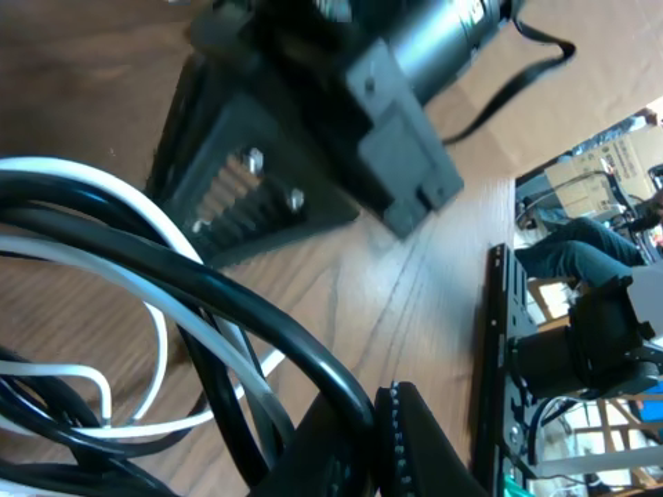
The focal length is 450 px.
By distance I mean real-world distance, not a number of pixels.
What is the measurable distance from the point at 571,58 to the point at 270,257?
0.743 meters

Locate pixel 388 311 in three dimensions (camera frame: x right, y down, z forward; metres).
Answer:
(0.049, 0.053, 0.374)

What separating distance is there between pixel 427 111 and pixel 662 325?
1.439ft

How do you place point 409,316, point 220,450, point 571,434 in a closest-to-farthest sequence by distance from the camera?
point 220,450 < point 409,316 < point 571,434

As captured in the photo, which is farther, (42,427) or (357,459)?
(42,427)

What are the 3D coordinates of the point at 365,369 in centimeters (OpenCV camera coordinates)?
(2.5, 8.7, 32.2)

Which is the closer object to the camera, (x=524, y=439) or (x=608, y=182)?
(x=524, y=439)

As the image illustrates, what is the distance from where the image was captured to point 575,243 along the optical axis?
5.852ft

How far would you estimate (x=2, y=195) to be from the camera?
9.0 centimetres

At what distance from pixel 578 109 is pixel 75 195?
36.31 inches

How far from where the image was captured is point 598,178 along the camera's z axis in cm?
247.8

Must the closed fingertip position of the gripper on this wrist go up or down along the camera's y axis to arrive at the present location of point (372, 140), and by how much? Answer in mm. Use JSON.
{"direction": "up", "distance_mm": 61}

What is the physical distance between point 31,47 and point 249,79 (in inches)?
7.40

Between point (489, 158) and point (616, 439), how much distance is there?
8.696 feet

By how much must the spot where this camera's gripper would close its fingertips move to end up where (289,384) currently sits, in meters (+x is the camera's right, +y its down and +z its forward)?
(-0.032, 0.047, 0.175)

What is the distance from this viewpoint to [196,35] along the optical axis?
14.5 centimetres

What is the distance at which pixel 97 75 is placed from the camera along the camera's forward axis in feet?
0.865

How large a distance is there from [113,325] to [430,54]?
17.8 centimetres

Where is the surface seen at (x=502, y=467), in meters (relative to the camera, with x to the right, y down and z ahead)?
(0.143, 0.184, 0.363)

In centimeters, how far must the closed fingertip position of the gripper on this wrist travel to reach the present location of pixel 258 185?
7.8

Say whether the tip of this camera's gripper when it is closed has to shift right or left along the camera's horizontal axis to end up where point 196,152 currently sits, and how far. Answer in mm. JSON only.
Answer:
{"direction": "left", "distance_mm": 44}

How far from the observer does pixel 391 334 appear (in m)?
0.364

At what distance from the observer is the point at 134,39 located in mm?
296

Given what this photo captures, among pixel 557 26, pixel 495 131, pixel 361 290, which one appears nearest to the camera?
pixel 361 290

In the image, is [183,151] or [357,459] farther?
[183,151]

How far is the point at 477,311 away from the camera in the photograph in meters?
0.499

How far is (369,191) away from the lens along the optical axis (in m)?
0.130
